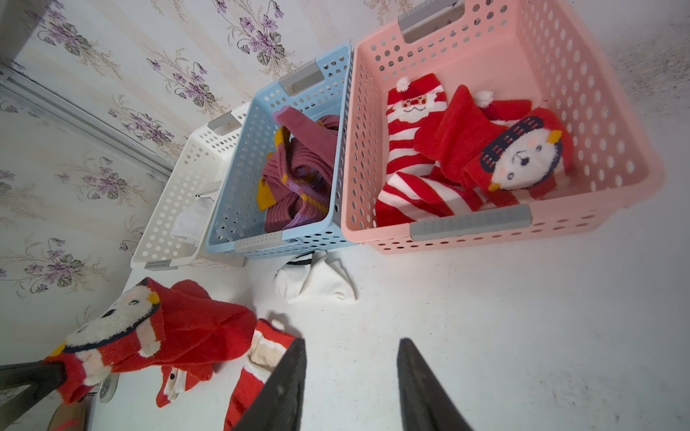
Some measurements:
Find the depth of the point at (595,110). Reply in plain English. The estimated depth of the point at (595,110) from the camera is 183 millimeters.
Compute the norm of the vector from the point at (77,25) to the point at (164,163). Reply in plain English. The point at (77,25) and the point at (164,163) are 357 millimeters apart.
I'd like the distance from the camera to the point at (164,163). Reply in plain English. Measured from the camera, the point at (164,163) is 747 millimeters away.
